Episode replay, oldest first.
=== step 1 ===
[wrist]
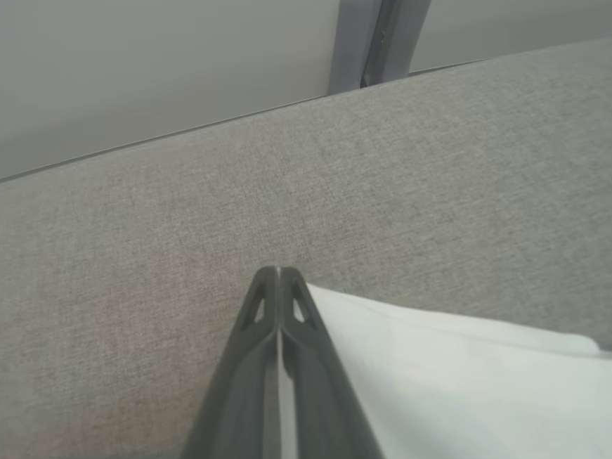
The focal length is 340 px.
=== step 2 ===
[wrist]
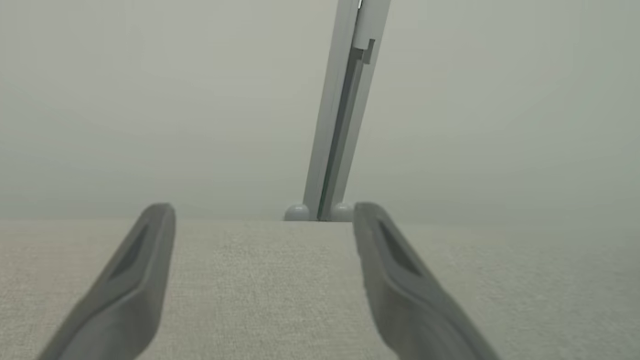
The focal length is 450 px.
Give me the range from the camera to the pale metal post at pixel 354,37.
0.632 m.

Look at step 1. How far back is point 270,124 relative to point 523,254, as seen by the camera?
0.023 m.

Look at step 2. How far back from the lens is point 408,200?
0.760 m.

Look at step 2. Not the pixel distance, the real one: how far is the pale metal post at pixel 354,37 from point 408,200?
0.284 m.

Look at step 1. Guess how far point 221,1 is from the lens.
0.302 m.

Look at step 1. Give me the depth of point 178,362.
0.103 m.

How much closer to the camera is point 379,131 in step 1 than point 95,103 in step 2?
0.405 m.

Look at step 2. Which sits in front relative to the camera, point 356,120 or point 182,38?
Point 182,38.

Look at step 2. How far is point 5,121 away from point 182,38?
0.251 m.

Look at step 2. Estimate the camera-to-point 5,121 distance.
0.528 m.

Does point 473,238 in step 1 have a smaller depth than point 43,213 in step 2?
Yes.

